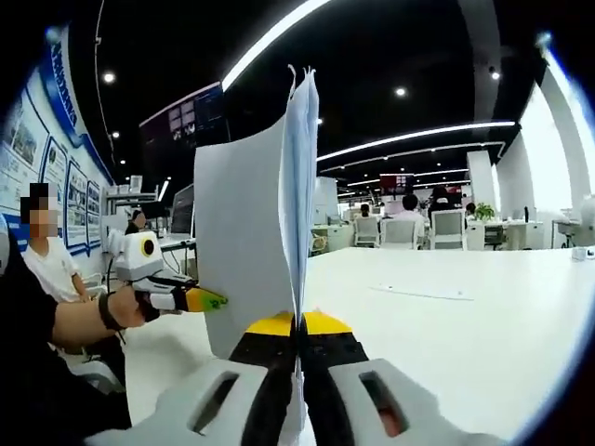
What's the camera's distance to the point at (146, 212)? 3.80 m.
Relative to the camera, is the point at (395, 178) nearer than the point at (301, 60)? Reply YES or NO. NO.
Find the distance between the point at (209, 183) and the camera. 0.21 m.
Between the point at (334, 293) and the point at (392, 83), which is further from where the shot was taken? The point at (392, 83).
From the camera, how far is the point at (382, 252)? 0.97 m.
